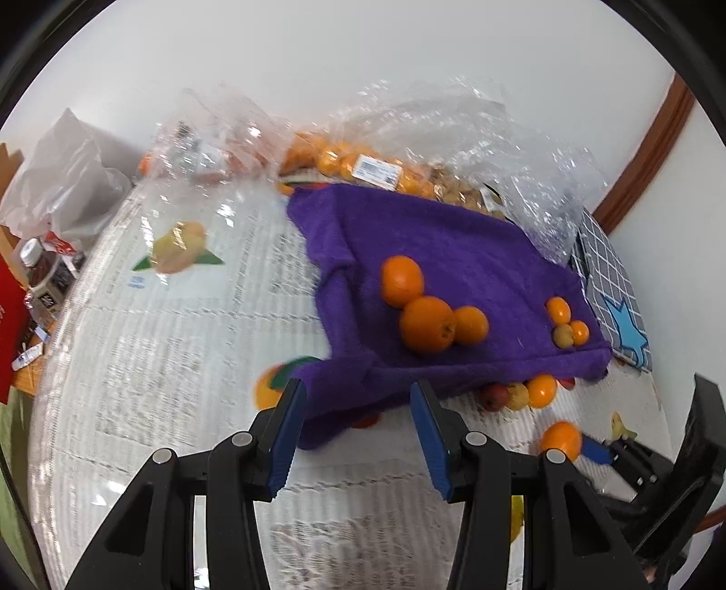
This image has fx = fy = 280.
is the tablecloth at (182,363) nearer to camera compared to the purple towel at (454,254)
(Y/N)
Y
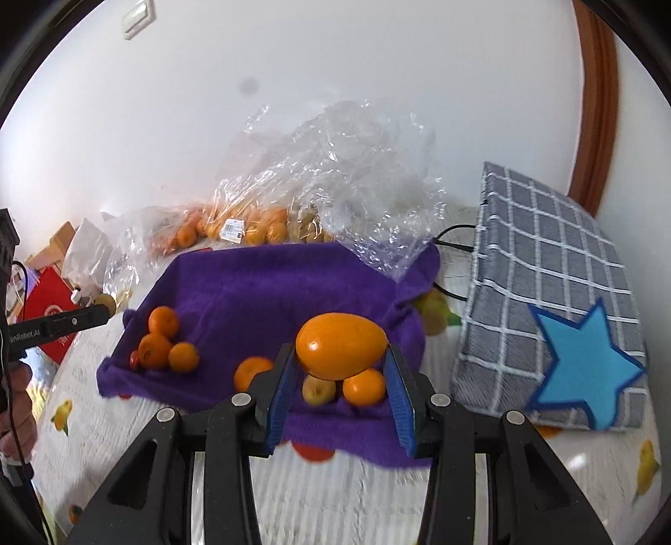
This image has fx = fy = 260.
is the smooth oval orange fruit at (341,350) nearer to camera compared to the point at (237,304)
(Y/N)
Y
